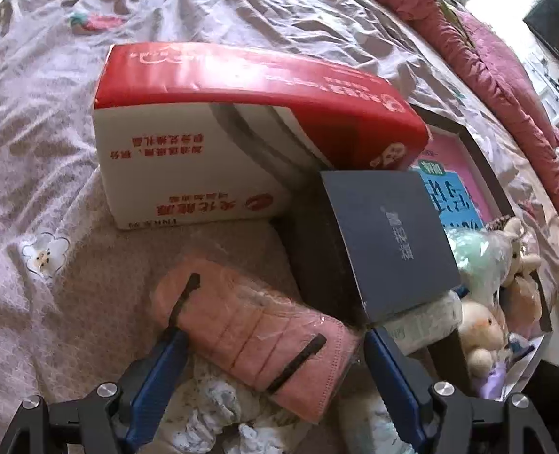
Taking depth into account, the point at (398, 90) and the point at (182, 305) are 15 inches apart.
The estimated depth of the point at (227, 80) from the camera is 4 inches.
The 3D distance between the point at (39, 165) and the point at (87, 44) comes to 7 inches.
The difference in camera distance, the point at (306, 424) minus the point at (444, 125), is -8 inches.
